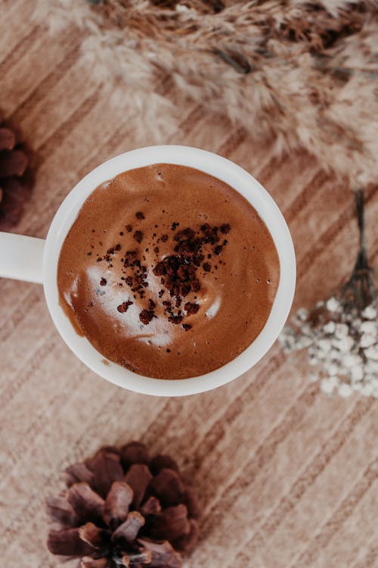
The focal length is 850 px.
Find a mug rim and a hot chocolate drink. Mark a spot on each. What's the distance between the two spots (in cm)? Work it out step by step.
Mug rim: pixel (212, 170), depth: about 28.2 cm
Hot chocolate drink: pixel (168, 271), depth: about 27.2 cm
Offset across the image: about 3.7 cm
Depth offset = 28.2 - 27.2 = 1.0 cm
Total distance = sqrt(offset across the image^2 + depth offset^2) = sqrt(3.7^2 + 1.0^2) = 3.8 cm
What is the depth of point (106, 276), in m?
0.277
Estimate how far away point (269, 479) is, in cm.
34.8
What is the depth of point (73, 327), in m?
0.284
